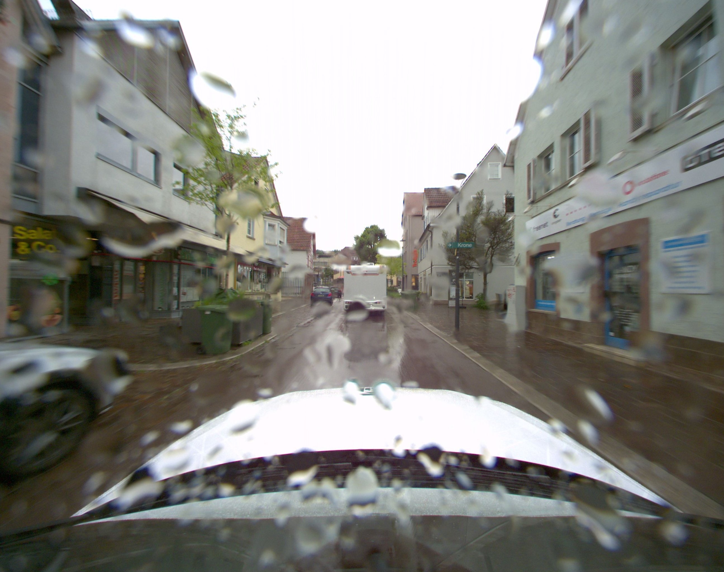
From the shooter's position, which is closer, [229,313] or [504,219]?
[229,313]

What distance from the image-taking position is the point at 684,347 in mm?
4225

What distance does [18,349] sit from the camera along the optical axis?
222cm

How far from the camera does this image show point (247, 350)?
254 inches

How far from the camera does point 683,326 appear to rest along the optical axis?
425cm

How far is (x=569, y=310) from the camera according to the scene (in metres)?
6.91

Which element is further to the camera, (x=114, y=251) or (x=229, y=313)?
(x=114, y=251)

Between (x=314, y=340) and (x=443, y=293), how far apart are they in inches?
626

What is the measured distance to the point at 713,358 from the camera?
3831 millimetres

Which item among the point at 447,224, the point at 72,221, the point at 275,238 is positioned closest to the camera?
the point at 72,221

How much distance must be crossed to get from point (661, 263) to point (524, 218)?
509 cm

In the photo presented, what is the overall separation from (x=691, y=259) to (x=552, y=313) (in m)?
3.68

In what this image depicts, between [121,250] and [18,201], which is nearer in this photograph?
[18,201]

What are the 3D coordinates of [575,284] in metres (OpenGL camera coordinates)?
(5.16, -0.01, -6.71)

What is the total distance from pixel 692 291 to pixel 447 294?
684 inches

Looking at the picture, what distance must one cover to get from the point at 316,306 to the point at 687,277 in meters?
17.5

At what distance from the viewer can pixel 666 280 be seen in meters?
4.50

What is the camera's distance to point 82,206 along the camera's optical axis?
23.0 ft

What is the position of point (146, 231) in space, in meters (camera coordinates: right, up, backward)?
(-7.36, 1.75, -9.06)

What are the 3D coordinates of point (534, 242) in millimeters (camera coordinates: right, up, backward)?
(5328, 1304, -8633)

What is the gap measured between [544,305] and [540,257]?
165 cm

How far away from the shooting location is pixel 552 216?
7634 mm

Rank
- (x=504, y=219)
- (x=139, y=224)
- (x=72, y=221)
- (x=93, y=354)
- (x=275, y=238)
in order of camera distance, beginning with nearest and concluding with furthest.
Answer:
1. (x=93, y=354)
2. (x=72, y=221)
3. (x=139, y=224)
4. (x=504, y=219)
5. (x=275, y=238)
